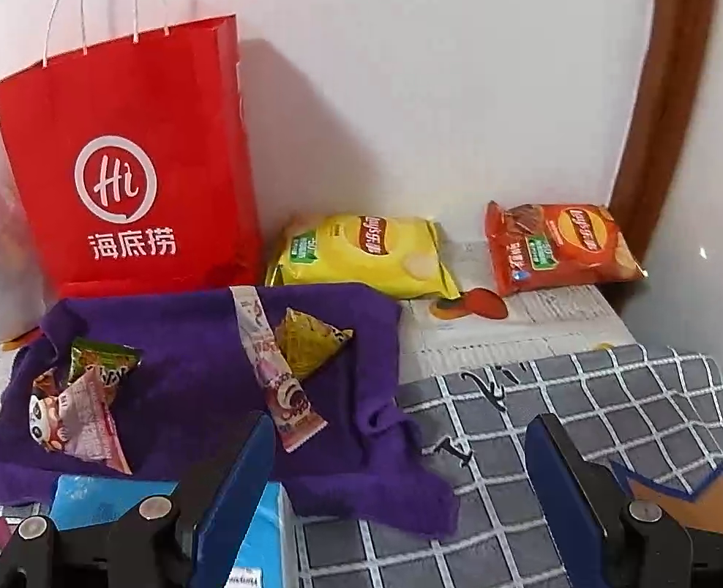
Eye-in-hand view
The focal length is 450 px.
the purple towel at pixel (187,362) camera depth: 14.9 inches
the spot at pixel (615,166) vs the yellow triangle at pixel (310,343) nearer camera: The yellow triangle at pixel (310,343)
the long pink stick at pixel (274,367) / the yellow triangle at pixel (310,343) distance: 1.8 inches
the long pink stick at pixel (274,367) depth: 12.5 inches
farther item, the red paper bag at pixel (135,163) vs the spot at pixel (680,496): The red paper bag at pixel (135,163)
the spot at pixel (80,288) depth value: 15.8 inches
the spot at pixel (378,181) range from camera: 19.5 inches
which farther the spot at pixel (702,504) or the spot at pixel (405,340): The spot at pixel (405,340)
